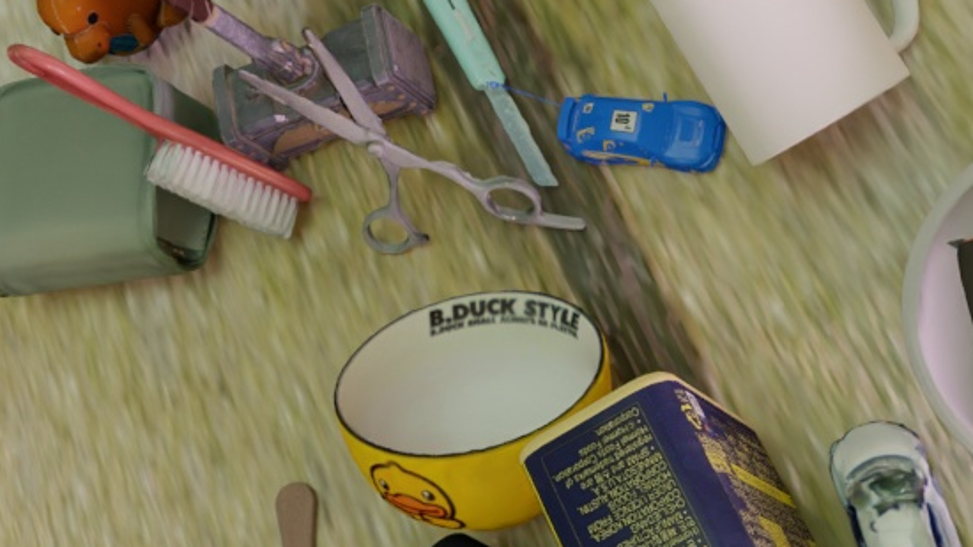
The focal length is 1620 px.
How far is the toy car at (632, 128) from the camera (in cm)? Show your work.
Opposite edges: (556, 128), (726, 139)
Actual size ~ 7.6 cm
Size in the image = sqrt((726 - 556)**2 + (139 - 128)**2) = 170 px
Depth = focal length * actual size / size in the image = 1620 * 7.6 / 170 = 72.4 cm
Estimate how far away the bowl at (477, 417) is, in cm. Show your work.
Opposite edges: (334, 388), (613, 386)
Actual size ~ 12.0 cm
Size in the image = sqrt((613 - 334)**2 + (388 - 386)**2) = 279 px
Depth = focal length * actual size / size in the image = 1620 * 12.0 / 279 = 69.7 cm
